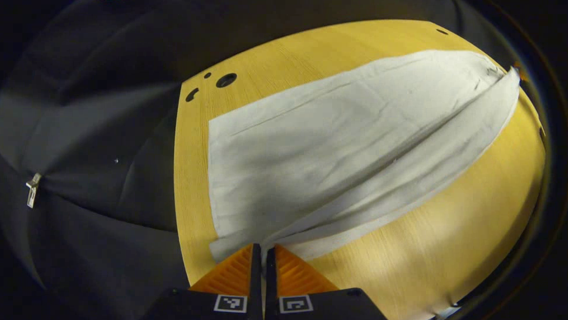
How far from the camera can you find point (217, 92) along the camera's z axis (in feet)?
1.304

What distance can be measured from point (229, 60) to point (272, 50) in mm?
142

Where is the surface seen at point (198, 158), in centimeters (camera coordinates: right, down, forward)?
(-14.6, -0.3, 29.6)

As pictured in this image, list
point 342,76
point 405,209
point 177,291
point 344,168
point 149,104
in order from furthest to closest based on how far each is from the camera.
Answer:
point 149,104
point 342,76
point 344,168
point 405,209
point 177,291

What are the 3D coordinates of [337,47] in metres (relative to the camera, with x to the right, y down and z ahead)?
(0.139, -0.314, 0.376)

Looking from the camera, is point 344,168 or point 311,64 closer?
point 344,168

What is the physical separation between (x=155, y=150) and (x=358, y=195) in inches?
23.91

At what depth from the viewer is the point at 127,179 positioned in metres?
0.435

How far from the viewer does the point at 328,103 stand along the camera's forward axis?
0.907 ft

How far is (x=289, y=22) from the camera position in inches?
16.31

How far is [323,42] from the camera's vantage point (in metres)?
0.407

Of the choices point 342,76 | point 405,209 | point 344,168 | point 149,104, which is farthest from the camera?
point 149,104

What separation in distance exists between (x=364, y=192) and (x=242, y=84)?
1.185ft

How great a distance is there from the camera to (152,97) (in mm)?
458

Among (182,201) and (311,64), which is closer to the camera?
(182,201)

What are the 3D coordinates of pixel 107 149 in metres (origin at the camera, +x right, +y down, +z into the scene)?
(-0.525, -0.040, 0.377)

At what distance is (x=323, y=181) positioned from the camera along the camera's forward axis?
20.9 centimetres

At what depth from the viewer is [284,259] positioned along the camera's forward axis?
110mm

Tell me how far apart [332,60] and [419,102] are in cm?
21.5

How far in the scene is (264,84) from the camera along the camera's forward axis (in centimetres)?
35.9

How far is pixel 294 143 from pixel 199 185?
159 mm

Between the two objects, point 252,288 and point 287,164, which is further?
point 287,164

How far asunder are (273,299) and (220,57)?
630 millimetres
